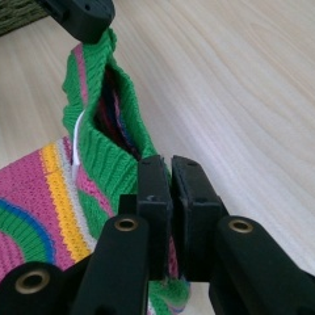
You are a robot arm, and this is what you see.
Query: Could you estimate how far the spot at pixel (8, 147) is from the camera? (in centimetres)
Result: about 25.5 centimetres
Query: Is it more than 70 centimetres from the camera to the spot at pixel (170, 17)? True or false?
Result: false
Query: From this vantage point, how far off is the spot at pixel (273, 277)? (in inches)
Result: about 2.1 inches
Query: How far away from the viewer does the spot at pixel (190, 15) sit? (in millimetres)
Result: about 313 millimetres
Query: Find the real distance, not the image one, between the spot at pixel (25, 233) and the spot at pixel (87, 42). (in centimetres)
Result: about 14.9 centimetres
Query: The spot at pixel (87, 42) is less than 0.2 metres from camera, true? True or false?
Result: true
